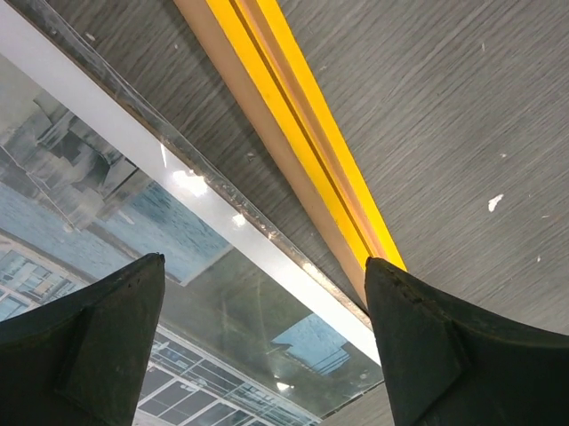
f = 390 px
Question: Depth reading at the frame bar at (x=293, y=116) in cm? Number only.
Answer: 15.1

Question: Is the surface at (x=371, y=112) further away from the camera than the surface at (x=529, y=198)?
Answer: No

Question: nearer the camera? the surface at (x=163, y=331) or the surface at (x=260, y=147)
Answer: surface at (x=260, y=147)

